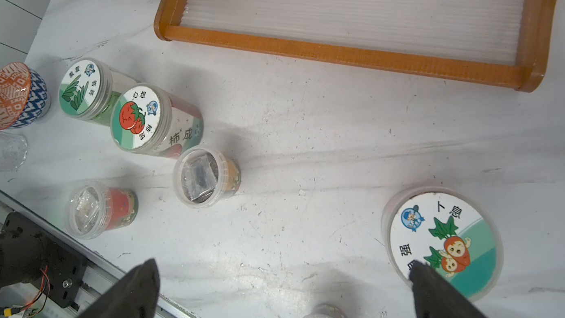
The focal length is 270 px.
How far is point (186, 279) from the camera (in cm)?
36.7
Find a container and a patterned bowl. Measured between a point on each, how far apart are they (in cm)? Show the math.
Container: at (156, 126), depth ≈ 32.6 cm
Patterned bowl: at (18, 97), depth ≈ 47.4 cm
Difference in the image plane ≈ 31.2 cm
Depth difference = 47.4 − 32.6 = 14.8 cm
Distance = √(difference in the image plane² + depth difference²) = √(31.2² + 14.8²) = 34.5 cm
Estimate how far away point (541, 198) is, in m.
0.271
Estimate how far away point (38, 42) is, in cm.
56.7
